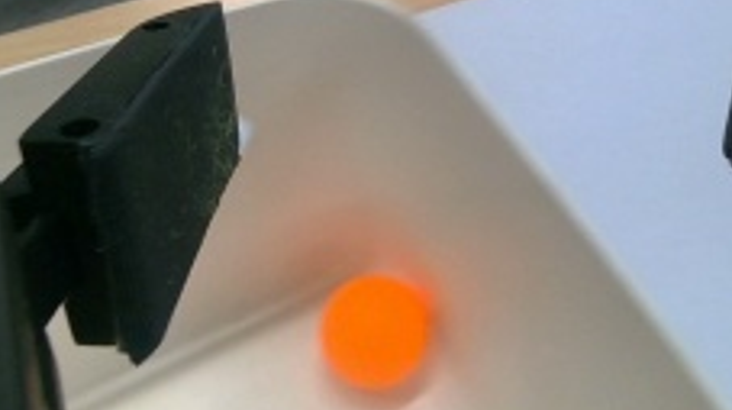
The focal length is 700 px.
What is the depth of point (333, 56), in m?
0.207
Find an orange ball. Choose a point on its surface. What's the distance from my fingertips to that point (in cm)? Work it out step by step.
Where the fingertips would meet: pixel (469, 79), depth ~ 10.8 cm
Orange ball: pixel (378, 330), depth ~ 26.1 cm
Ahead = object depth - fingertip depth = 26.1 - 10.8 = 15.3 cm
Right of the fingertips ~ -2.7 cm
Down from the fingertips ~ 8.7 cm
Total distance = sqrt(ahead**2 + right**2 + down**2) = sqrt(15.3**2 + (-2.7)**2 + 8.7**2) = 17.8 cm
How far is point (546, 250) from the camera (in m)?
0.169
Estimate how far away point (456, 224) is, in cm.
21.0
